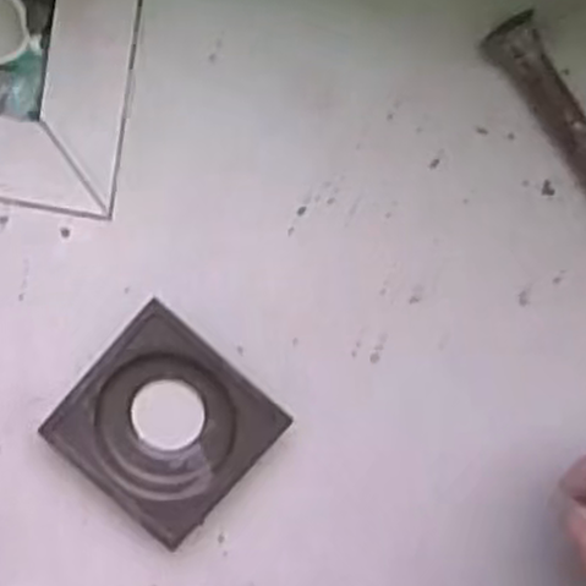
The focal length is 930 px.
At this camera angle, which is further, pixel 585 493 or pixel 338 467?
pixel 338 467

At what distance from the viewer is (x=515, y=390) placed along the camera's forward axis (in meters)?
0.521

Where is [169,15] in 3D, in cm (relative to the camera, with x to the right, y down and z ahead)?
(-6.6, -14.8, 48.1)

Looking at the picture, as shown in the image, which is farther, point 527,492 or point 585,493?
point 527,492

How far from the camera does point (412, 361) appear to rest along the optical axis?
1.699ft

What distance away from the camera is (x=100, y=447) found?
51.0 centimetres

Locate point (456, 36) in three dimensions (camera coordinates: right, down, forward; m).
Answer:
(0.085, -0.134, 0.482)

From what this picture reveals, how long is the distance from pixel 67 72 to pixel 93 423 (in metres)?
0.192

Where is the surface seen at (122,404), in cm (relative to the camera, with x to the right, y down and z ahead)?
(-9.4, 6.1, 51.1)

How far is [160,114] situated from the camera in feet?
1.614

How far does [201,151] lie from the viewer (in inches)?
19.51

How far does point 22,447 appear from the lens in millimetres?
521

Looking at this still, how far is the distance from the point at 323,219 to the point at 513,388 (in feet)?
0.450

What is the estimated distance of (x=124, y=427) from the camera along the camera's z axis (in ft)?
1.693

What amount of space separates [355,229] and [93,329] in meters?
0.154

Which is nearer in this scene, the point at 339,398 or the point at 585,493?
the point at 585,493

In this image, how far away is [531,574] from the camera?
539 mm

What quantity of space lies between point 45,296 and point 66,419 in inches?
2.67

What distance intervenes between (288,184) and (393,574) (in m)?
0.228

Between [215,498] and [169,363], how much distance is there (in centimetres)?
7.7

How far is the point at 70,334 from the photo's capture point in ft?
1.680
